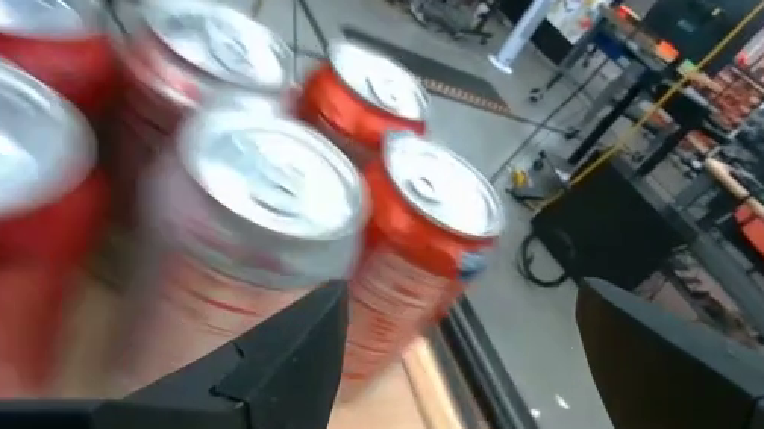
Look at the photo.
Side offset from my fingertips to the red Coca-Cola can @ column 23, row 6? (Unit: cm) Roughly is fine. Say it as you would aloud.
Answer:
left thirteen centimetres
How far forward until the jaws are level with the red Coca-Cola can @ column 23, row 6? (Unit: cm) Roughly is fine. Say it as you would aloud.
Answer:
six centimetres
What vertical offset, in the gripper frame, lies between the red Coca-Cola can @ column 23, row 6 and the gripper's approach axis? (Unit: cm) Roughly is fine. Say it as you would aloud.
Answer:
up six centimetres
